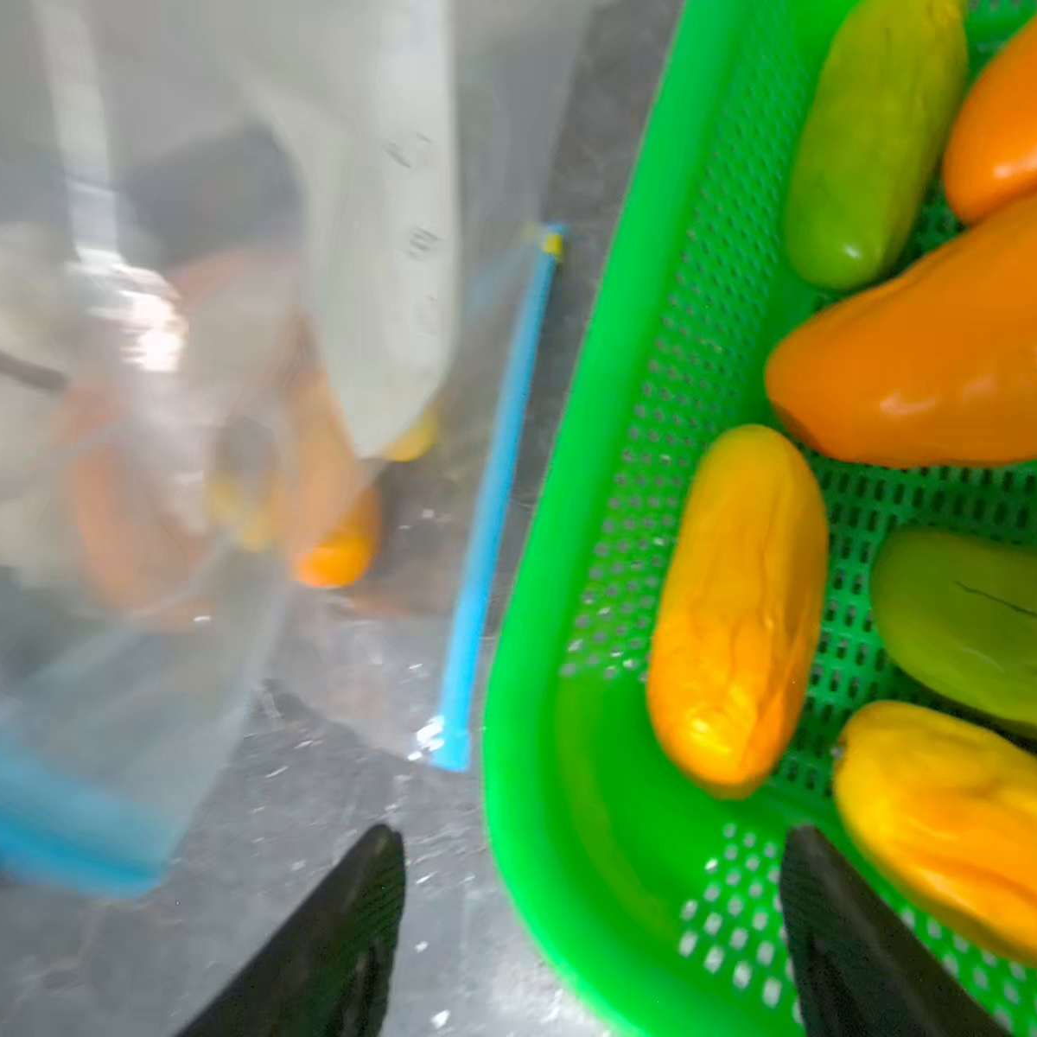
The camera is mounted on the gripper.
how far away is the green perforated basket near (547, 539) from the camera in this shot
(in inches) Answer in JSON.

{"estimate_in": 6.9}

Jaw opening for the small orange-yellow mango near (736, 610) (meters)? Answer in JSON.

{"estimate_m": 0.055}

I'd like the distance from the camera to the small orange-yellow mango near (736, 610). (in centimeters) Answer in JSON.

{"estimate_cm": 18.9}

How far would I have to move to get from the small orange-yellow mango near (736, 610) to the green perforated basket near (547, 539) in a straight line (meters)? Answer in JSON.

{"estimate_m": 0.066}

